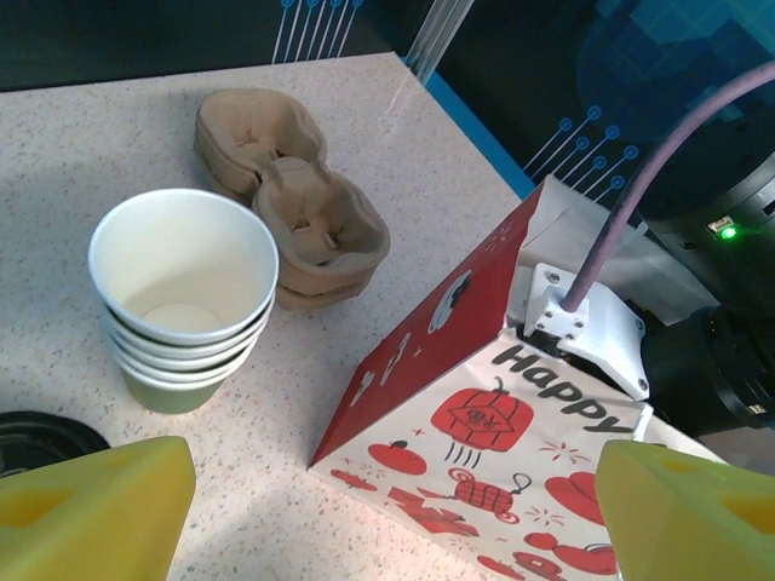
I need to move sideways to line up with the stacked cups at (182, 291), and the move is 14 centimeters to the left.
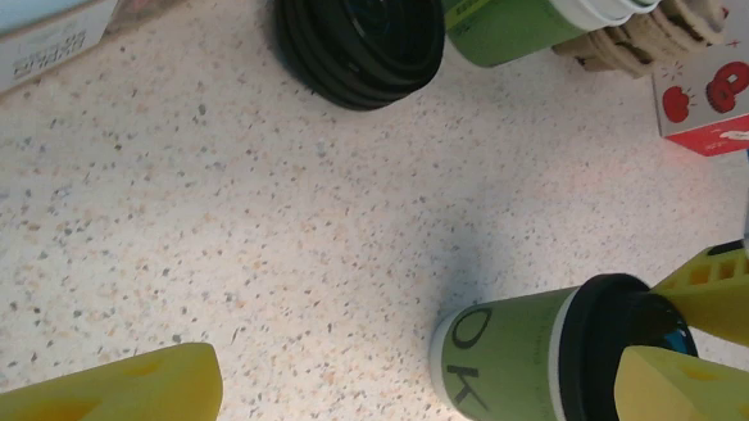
I need to move sideways to line up with the takeout coffee at (507, 374), and the move is 4 centimeters to the right.
